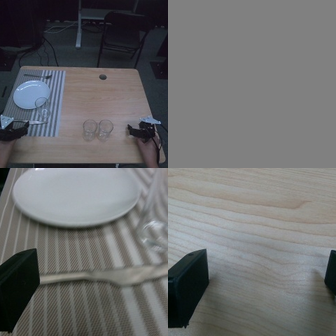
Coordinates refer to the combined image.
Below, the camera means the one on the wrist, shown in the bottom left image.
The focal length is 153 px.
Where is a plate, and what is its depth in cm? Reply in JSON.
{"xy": [78, 194], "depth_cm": 25.9}
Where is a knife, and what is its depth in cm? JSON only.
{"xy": [117, 276], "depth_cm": 16.3}
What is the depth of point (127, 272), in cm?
16.6
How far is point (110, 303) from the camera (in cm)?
14.8
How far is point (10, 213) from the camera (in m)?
0.228
